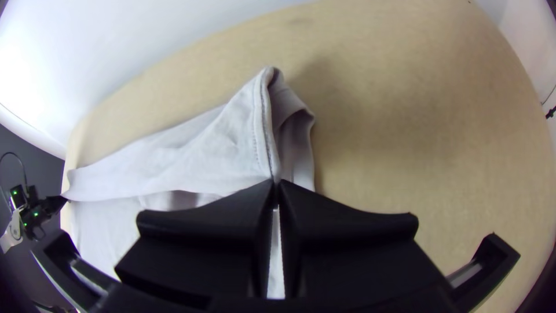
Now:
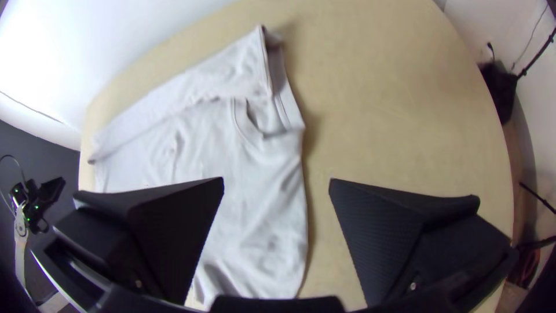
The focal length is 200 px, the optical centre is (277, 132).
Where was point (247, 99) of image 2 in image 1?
hidden
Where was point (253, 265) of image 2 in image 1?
out of view
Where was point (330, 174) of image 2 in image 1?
out of view
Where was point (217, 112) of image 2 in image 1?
hidden
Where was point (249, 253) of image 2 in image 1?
out of view
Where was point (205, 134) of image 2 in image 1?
hidden
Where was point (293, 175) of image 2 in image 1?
out of view
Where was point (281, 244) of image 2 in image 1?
out of view
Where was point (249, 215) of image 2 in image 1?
out of view
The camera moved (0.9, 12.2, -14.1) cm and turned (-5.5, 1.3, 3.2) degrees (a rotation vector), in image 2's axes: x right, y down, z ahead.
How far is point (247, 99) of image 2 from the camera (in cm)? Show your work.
Same point in image 1: hidden, so can't triangulate
Estimated depth ≈ 29.0 cm
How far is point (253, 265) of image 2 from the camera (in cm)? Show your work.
Same point in image 1: out of view, so can't triangulate
Estimated depth ≈ 22.1 cm
